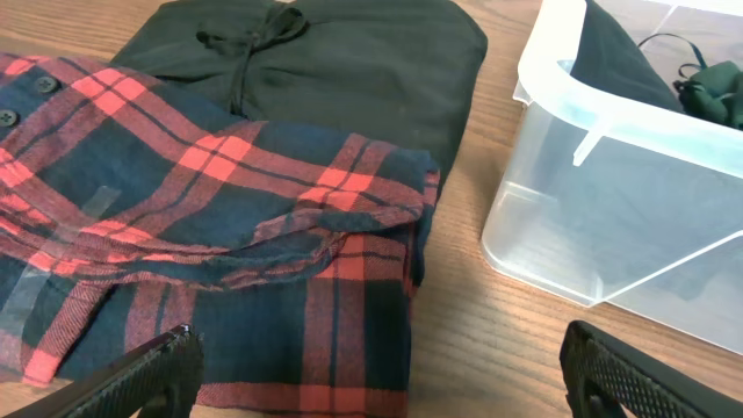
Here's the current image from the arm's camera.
### Is the right half of the image free of the part of the red plaid shirt at [209, 232]?
yes

### If you guide a person facing the camera toward the red plaid shirt at [209, 232] by clock directions, with 12 straight ahead, is it closer to 9 o'clock or 3 o'clock?
3 o'clock

